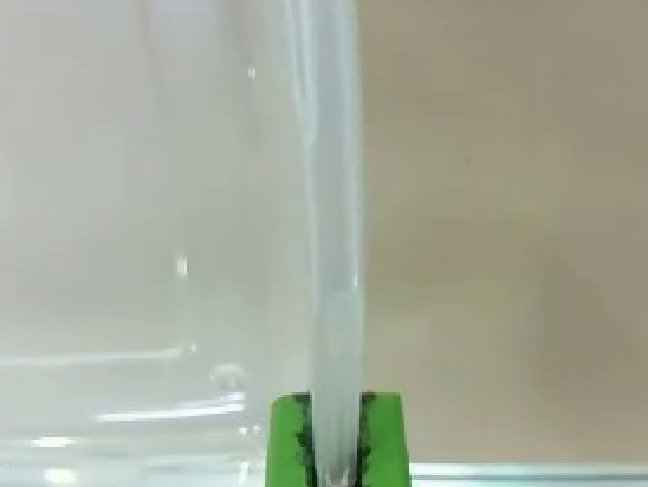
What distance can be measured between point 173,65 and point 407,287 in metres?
0.148

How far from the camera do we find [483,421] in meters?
0.397

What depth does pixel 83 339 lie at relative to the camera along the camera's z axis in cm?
31.7

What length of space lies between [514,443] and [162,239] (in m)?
0.206

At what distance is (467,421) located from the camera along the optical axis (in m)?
0.397

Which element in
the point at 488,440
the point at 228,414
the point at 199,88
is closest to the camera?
the point at 199,88

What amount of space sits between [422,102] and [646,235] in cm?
11.4

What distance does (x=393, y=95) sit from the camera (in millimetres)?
330

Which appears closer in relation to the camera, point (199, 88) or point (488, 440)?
point (199, 88)

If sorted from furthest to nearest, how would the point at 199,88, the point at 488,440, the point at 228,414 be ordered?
the point at 488,440
the point at 228,414
the point at 199,88

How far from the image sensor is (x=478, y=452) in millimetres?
406

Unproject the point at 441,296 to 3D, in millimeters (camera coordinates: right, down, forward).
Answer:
(50, 23, 368)

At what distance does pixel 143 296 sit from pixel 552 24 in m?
0.185

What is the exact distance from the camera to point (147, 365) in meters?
0.317

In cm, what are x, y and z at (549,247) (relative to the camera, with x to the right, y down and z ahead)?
(9.5, 0.1, 35.5)

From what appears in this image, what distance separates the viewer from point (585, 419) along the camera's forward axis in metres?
0.394

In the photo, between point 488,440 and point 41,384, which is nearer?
point 41,384

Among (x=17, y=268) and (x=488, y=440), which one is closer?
(x=17, y=268)

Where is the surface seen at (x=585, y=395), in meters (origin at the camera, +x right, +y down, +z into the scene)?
(0.123, 0.072, 0.389)

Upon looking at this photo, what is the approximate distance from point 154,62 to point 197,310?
92 mm

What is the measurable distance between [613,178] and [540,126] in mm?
40

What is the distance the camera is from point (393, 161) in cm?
34.2

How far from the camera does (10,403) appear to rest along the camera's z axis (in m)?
0.320
